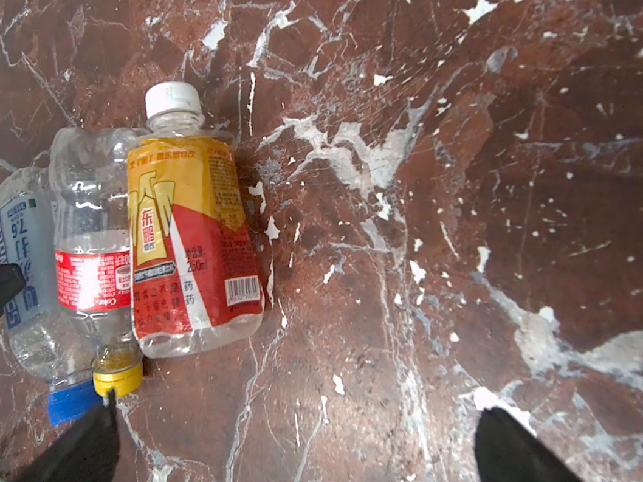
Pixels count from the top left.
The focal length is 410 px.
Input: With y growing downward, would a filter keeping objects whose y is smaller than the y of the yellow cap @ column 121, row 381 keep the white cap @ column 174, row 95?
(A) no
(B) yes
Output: (B)
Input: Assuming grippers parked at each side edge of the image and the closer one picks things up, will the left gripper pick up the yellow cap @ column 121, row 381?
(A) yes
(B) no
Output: (A)
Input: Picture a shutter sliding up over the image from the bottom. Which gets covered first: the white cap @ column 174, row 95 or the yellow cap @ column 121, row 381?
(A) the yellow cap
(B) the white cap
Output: (A)
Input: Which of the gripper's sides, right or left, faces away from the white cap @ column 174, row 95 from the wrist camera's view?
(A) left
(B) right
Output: (B)
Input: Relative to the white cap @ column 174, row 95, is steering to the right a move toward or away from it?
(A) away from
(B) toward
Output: (A)
